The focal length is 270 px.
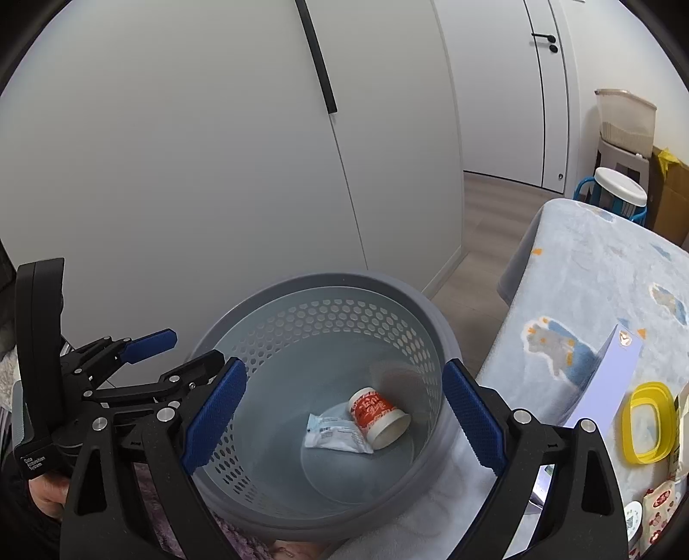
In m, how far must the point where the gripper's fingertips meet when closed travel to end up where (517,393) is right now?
0.139

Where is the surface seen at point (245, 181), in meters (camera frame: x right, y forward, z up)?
(-0.136, 0.321, 0.146)

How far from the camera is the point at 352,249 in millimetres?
521

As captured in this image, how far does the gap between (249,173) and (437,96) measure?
56.2 cm

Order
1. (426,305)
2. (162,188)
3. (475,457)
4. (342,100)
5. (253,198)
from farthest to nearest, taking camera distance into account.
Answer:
(342,100) > (253,198) > (162,188) > (426,305) > (475,457)

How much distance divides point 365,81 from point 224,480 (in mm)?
608

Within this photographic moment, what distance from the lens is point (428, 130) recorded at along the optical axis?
0.561m

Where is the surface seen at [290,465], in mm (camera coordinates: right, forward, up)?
(-87, 343, -278)

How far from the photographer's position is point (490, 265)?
2.996ft

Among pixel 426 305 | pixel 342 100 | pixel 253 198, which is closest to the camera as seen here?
pixel 426 305

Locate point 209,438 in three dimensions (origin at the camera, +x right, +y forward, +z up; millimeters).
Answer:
(-46, 71, -51)

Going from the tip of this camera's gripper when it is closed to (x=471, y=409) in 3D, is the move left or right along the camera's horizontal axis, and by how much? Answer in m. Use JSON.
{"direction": "right", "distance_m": 0.045}

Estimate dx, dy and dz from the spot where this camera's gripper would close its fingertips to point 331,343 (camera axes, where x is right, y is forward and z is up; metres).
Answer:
(-0.019, 0.222, -0.036)

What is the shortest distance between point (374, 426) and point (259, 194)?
1.196 feet

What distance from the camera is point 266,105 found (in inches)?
11.48

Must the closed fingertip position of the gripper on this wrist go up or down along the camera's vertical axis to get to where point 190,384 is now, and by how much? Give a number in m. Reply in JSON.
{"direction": "down", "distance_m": 0.022}

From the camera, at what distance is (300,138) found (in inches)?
13.84

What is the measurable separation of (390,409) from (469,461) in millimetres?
219

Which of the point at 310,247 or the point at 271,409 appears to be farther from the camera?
the point at 310,247

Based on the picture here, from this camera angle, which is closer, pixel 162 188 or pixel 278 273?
pixel 162 188

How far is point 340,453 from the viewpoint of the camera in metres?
0.348

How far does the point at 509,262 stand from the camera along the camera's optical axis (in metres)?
0.475

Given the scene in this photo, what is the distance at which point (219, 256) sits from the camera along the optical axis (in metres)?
0.334

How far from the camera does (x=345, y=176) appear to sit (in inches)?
17.35

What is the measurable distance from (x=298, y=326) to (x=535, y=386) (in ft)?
0.903

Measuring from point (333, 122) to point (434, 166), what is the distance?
367 mm

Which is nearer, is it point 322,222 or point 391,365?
point 391,365
